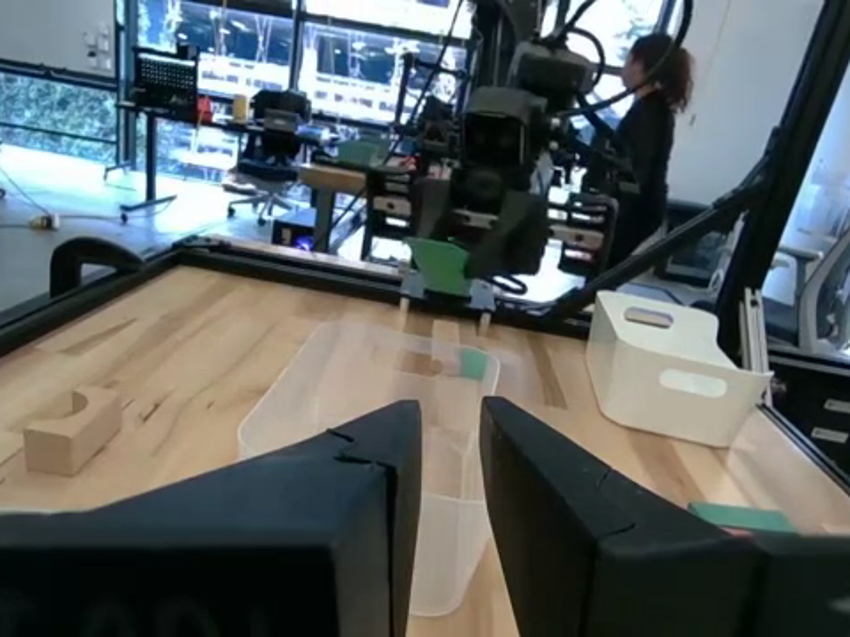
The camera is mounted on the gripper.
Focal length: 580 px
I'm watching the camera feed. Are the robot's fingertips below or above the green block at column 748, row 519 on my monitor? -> In the photo, the robot's fingertips are above the green block at column 748, row 519.
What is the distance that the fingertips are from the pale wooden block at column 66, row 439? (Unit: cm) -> 32.0 centimeters.
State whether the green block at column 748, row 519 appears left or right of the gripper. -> Should be right.
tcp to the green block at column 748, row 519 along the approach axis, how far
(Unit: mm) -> 252 millimeters in the pointing direction.
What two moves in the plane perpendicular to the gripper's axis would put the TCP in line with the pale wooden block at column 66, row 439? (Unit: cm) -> It's 21.2 centimeters to the left and 12.8 centimeters down in the gripper's frame.
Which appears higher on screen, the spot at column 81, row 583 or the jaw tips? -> In the frame, the jaw tips appear higher than the spot at column 81, row 583.
